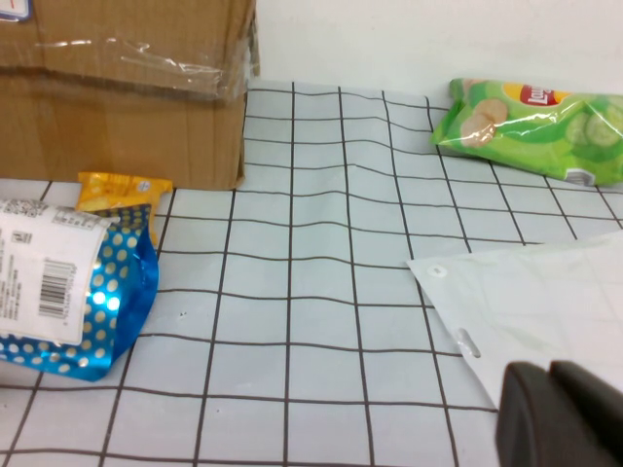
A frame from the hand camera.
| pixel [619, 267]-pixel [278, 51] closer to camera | Pixel [619, 267] |
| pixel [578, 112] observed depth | 548 millimeters |
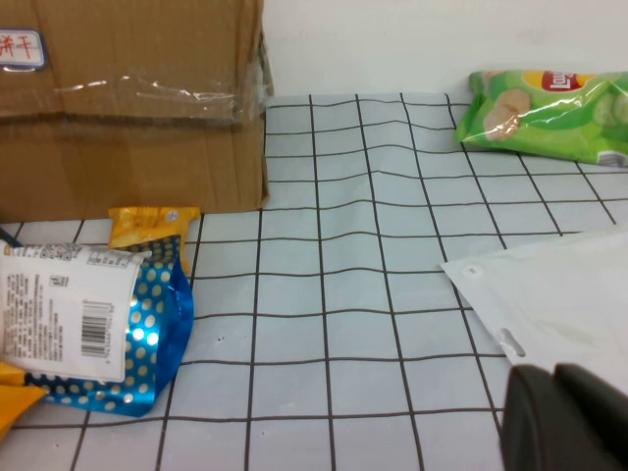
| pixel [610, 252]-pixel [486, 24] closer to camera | Pixel [610, 252] |
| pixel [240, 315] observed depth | 418 millimeters |
